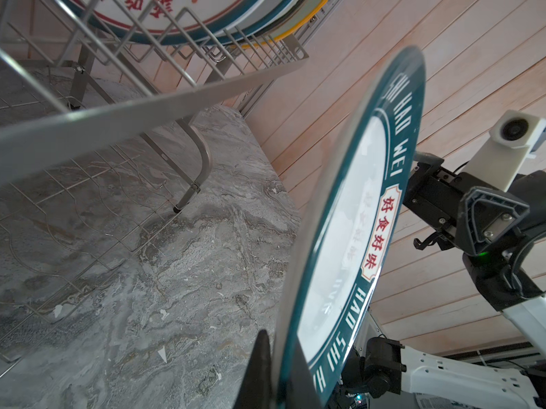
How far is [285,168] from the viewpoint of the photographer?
2.637ft

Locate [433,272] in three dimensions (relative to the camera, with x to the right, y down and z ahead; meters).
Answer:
(0.472, 0.188, 0.654)

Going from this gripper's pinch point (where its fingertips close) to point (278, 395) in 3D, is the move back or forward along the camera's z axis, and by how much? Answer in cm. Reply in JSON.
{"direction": "back", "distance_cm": 2.9}

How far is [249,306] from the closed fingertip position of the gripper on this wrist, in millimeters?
373

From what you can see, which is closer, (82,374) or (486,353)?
(82,374)

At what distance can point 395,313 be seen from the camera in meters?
0.730

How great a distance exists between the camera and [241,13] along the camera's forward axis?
12.9 cm

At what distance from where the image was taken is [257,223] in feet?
1.893

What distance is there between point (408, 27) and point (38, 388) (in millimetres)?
889

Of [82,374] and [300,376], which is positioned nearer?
[300,376]

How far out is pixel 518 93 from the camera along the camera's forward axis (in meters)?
0.507

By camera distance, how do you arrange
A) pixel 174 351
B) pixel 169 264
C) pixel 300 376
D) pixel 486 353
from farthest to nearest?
pixel 486 353
pixel 169 264
pixel 174 351
pixel 300 376

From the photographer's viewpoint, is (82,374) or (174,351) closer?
(82,374)

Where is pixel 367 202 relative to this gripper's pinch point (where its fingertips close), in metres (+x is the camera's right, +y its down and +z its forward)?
(0.071, -0.054, 0.084)

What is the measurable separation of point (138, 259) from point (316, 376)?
0.309 metres

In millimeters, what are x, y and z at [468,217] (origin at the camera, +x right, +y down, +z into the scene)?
(182, 12, 208)

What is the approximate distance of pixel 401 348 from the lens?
0.455 meters

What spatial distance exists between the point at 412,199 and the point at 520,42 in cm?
53.8

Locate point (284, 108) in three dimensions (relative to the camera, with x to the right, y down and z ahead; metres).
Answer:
(0.039, -0.295, 0.765)

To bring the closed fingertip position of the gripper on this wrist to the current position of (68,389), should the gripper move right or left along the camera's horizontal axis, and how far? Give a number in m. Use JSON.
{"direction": "left", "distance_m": 0.214}

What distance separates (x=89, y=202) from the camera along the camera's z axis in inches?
13.38

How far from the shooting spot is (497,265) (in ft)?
0.951

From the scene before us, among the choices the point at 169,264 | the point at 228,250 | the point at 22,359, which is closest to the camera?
the point at 22,359

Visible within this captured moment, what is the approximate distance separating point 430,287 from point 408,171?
0.661 meters

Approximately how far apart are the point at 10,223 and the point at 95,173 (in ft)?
0.383

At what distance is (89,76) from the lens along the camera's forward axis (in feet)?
1.134

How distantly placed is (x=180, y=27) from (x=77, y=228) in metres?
0.303
